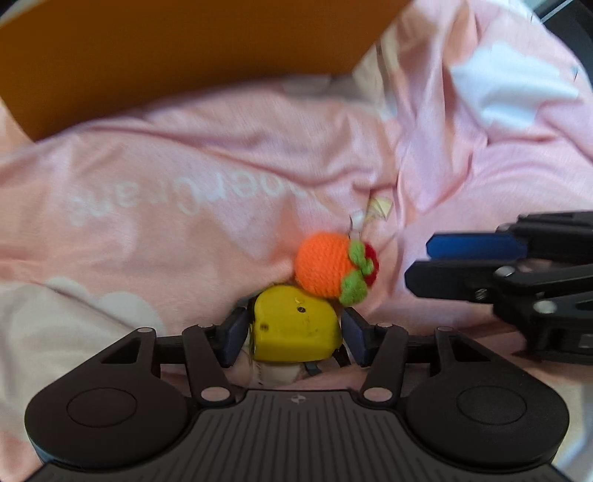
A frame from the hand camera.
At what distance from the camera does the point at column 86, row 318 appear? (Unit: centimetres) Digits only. 10.8
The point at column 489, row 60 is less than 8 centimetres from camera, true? No
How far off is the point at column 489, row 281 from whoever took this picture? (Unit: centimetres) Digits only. 9.1
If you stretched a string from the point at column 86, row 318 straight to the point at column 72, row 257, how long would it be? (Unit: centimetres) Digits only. 3.9
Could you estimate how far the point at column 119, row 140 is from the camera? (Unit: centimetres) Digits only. 14.1
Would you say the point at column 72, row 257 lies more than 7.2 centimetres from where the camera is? Yes
